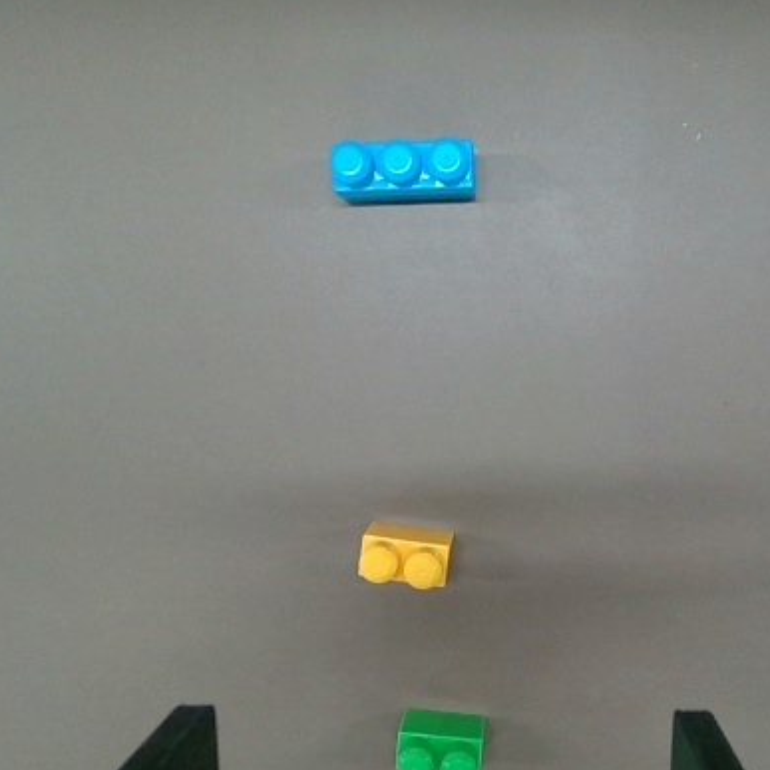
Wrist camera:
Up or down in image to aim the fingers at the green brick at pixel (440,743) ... down
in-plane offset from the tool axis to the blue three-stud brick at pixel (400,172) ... left 5 centimeters, up 20 centimeters
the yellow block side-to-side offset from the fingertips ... left 6 centimeters
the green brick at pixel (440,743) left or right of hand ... left
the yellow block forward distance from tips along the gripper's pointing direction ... 38 centimeters
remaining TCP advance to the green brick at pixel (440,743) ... 39 centimeters
